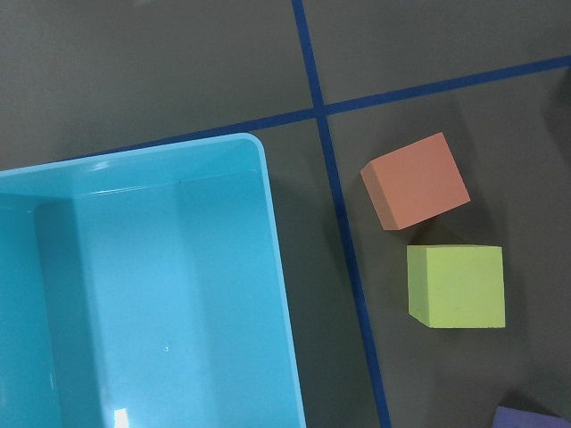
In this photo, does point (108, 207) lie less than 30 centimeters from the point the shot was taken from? no
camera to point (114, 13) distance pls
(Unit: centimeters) 40.4 centimeters
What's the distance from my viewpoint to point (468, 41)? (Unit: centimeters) 39.6 centimeters
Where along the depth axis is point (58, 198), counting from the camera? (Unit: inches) 15.4 inches
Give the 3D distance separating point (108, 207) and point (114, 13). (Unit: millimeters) 190 millimeters
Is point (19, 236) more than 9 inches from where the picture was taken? yes
